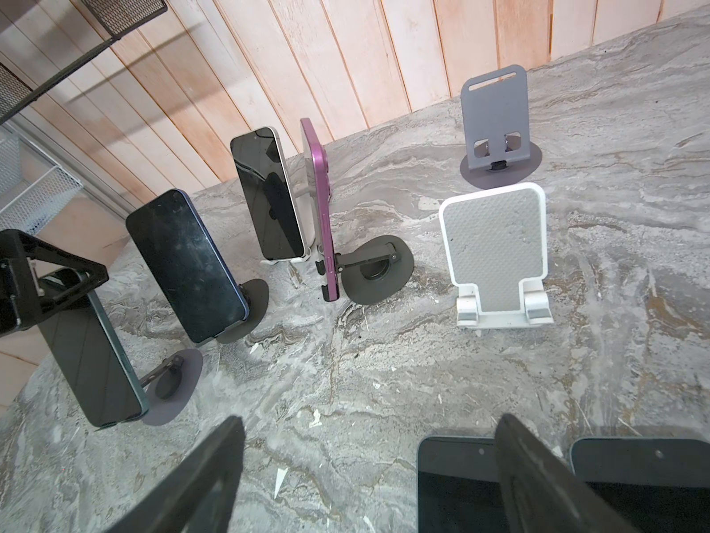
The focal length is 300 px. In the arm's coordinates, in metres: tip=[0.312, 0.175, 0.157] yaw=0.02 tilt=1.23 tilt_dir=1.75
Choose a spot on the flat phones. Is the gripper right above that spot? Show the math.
Flat phones: at (456, 489)
Going straight down, the gripper lands at: (454, 487)
Offset right in the image ≈ 0.002 m
Offset up in the image ≈ -0.001 m
Image right, in the arm's axes = (cos(yaw), sin(yaw)) = (cos(0.02), sin(0.02)) = (1.000, 0.020)
Image up, in the arm's axes = (-sin(yaw), cos(yaw)) = (-0.020, 1.000)
Move = offset right × image right + offset up × image up = 0.002 × (1.000, 0.020) + (-0.001) × (-0.020, 1.000) = (0.002, -0.001) m
New position = tip + move = (0.312, 0.175) + (0.002, -0.001) = (0.314, 0.174) m
Length of the move = √(0.002² + (-0.001)²) = 0.002 m
Lined up (within 0.02 m)? 0.002 < 0.02, so yes
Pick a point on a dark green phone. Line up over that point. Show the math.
Dark green phone: at (92, 355)
Going straight down, the gripper lands at: (454, 487)
Offset right in the image ≈ -0.299 m
Offset up in the image ≈ 0.101 m
Image right, in the arm's axes = (cos(yaw), sin(yaw)) = (cos(0.02), sin(0.02)) = (1.000, 0.020)
Image up, in the arm's axes = (-sin(yaw), cos(yaw)) = (-0.020, 1.000)
Move = offset right × image right + offset up × image up = -0.299 × (1.000, 0.020) + 0.101 × (-0.020, 1.000) = (-0.301, 0.095) m
New position = tip + move = (0.312, 0.175) + (-0.301, 0.095) = (0.011, 0.270) m
Length of the move = √((-0.301)² + 0.095²) = 0.316 m
Already lined up (within 0.02 m)? 0.316 ≥ 0.02, so no
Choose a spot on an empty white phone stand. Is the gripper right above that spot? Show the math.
Empty white phone stand: at (494, 253)
Going straight down, the gripper lands at: (454, 487)
Offset right in the image ≈ 0.063 m
Offset up in the image ≈ 0.119 m
Image right, in the arm's axes = (cos(yaw), sin(yaw)) = (cos(0.02), sin(0.02)) = (1.000, 0.020)
Image up, in the arm's axes = (-sin(yaw), cos(yaw)) = (-0.020, 1.000)
Move = offset right × image right + offset up × image up = 0.063 × (1.000, 0.020) + 0.119 × (-0.020, 1.000) = (0.061, 0.120) m
New position = tip + move = (0.312, 0.175) + (0.061, 0.120) = (0.373, 0.295) m
Length of the move = √(0.061² + 0.120²) = 0.135 m
Lined up (within 0.02 m)? 0.135 ≥ 0.02, so no
